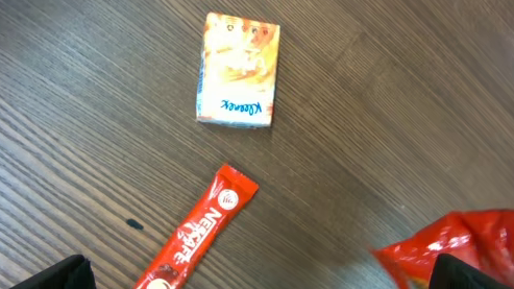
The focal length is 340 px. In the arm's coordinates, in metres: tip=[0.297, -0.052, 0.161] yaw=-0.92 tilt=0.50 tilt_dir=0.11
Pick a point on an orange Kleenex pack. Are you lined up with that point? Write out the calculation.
Orange Kleenex pack: at (242, 40)
Where the gripper would land: (200, 189)
Offset right in the image ≈ 0.026 m
Offset up in the image ≈ 0.108 m
Image right, in the arm's axes = (cos(yaw), sin(yaw)) = (cos(-0.92), sin(-0.92)) = (0.606, -0.796)
Image up, in the arm's axes = (-sin(yaw), cos(yaw)) = (0.796, 0.606)
Move = offset right · image right + offset up · image up = 0.026 · (0.606, -0.796) + 0.108 · (0.796, 0.606) = (0.102, 0.045) m
New position = tip + move = (0.297, -0.052) + (0.102, 0.045) = (0.399, -0.007) m
Length of the move = √(0.102² + 0.045²) = 0.111 m
Lined up (within 0.02 m)? 0.111 ≥ 0.02, so no
